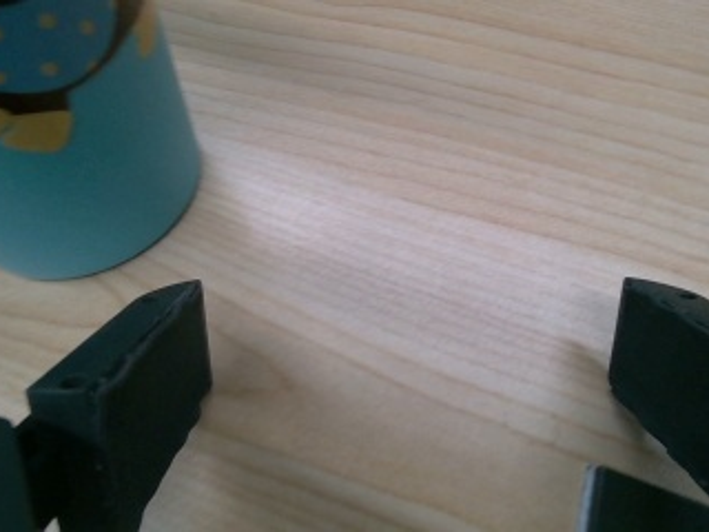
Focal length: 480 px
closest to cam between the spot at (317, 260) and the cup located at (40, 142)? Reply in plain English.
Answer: In the depth comparison of the spot at (317, 260) and the cup located at (40, 142), the closer one is the cup located at (40, 142).
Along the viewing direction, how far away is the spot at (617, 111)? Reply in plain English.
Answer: The spot at (617, 111) appears at a camera distance of 5.5 inches.
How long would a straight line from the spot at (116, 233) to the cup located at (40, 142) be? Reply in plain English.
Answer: A straight line from the spot at (116, 233) to the cup located at (40, 142) would be 1.2 inches long.
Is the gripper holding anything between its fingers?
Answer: No, nothing.
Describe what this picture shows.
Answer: A teal cup-like object with a partly visible printed design stands on a light wood-grain surface, with the black fingers of an open gripper in the foreground.
